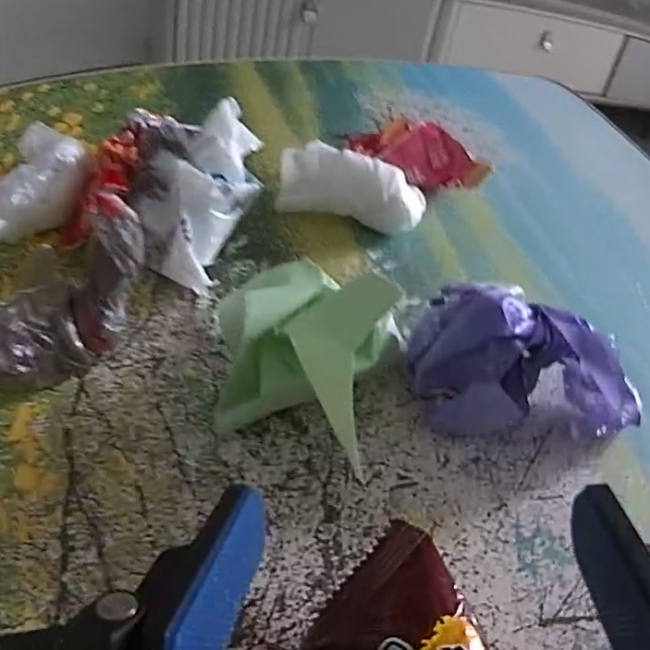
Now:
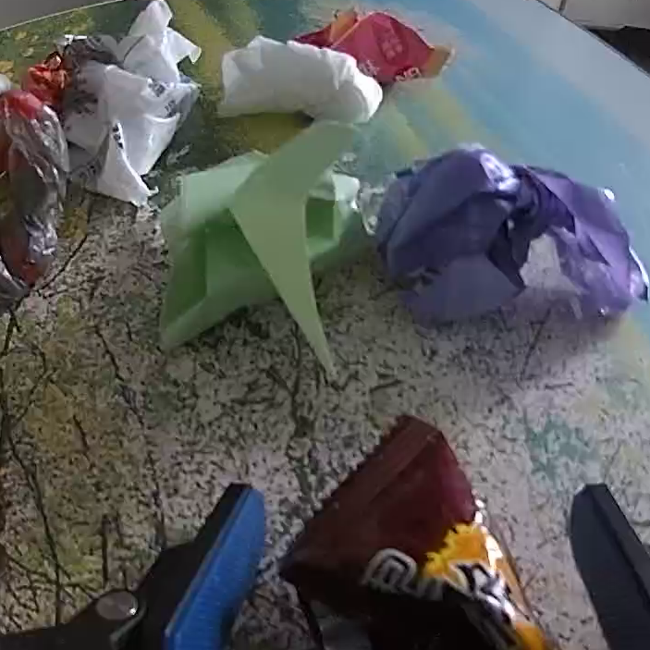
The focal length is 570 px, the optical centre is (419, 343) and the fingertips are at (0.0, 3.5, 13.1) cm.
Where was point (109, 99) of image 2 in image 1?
[180, 192]
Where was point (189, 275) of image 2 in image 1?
[245, 376]
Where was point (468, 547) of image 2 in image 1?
[452, 634]
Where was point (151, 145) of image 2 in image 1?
[214, 240]
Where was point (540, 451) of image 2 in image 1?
[526, 553]
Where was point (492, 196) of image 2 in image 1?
[509, 338]
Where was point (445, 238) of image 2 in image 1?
[466, 366]
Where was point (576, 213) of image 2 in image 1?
[581, 354]
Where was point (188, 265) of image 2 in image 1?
[244, 367]
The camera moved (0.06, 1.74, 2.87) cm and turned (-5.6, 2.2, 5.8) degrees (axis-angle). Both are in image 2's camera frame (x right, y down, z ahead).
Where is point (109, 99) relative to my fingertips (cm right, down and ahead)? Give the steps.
Same point in image 1: (180, 192)
Lens distortion: too large to triangulate
Depth by eye ≈ 16.2 cm
Right of the camera ≈ -10.7 cm
Down from the camera ≈ -8.4 cm
From the fingertips = (right, down, depth) − fingertips = (-10.7, -8.4, 16.2) − (0.0, 3.5, 13.1) = (-10.7, -11.9, 3.1) cm
Is that point where the fingertips would close? no
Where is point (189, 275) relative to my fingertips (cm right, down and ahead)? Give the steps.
Same point in image 1: (245, 376)
Lens distortion: too large to triangulate
Depth by eye ≈ 14.2 cm
Right of the camera ≈ -6.1 cm
Down from the camera ≈ -1.8 cm
From the fingertips = (right, down, depth) − fingertips = (-6.1, -1.8, 14.2) − (0.0, 3.5, 13.1) = (-6.1, -5.3, 1.1) cm
Is that point where the fingertips would close? no
